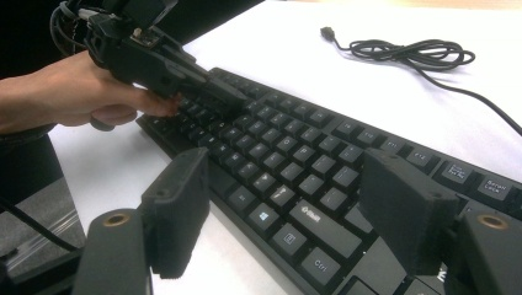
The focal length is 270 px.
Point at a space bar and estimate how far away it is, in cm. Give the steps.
Position in the image: (314, 220)
Edge pixels: (295, 207), (353, 250)
Apparent span = √((353 − 295)² + (250 − 207)²) = 72 px
Physical span ≈ 4.3 cm
Distance = focal length × physical span ÷ apparent span = 270 × 4.3 ÷ 72 = 16.1 cm
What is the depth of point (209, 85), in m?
0.25
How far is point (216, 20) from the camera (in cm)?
59.3
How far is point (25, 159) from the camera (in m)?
1.11
